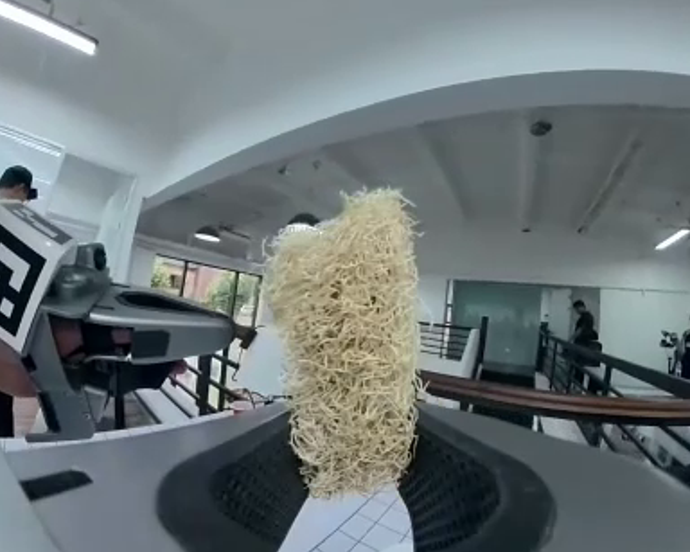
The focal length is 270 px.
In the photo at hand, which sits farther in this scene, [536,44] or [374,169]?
[374,169]

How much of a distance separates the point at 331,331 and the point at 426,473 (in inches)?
2.39

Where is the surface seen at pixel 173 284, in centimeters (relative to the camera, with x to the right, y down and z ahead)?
(-370.5, 19.7, 537.8)

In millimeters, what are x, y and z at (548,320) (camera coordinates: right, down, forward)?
(4035, 908, 4534)

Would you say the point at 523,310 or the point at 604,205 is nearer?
the point at 604,205

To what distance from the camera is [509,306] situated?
4.991 meters

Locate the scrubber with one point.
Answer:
(349, 344)

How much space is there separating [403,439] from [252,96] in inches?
93.08

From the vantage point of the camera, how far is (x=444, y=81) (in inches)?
36.43

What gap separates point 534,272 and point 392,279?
5771mm

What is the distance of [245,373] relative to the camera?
0.714 m

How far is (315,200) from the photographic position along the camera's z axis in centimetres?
499.4

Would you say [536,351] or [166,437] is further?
[536,351]

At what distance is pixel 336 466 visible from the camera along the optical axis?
8.7 centimetres

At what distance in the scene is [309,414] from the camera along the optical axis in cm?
8.8

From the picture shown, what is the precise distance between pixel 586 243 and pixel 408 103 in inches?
205.43

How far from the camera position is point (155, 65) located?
215.8cm

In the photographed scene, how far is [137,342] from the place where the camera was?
0.472 feet
